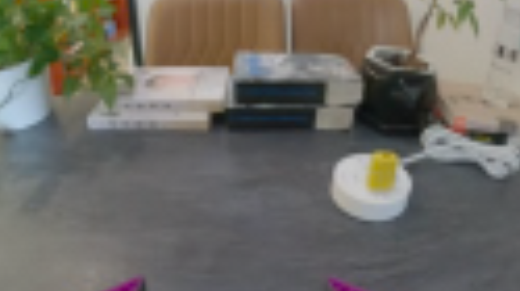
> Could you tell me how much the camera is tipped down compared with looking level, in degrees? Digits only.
33
